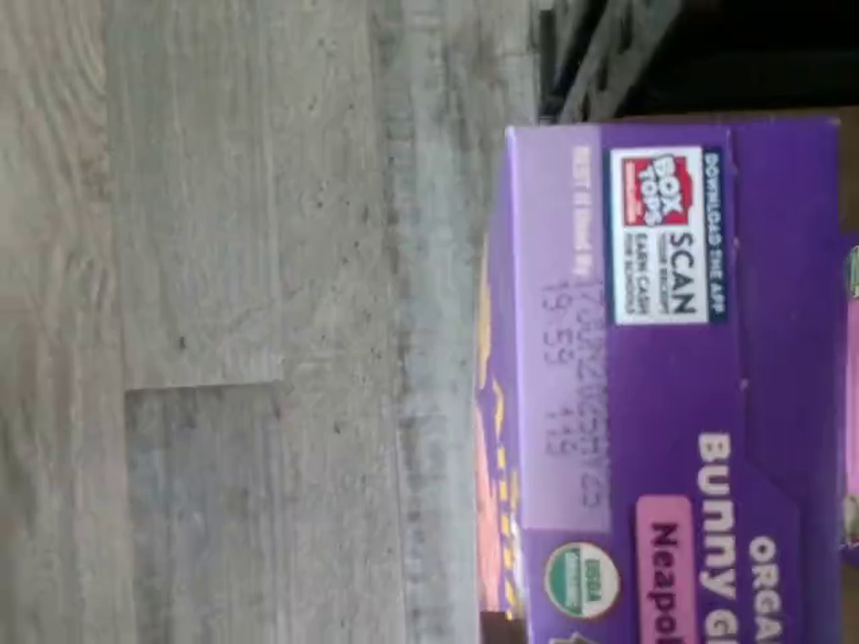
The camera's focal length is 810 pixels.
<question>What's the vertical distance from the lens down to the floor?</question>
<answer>0.432 meters</answer>
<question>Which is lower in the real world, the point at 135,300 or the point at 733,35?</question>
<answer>the point at 135,300</answer>
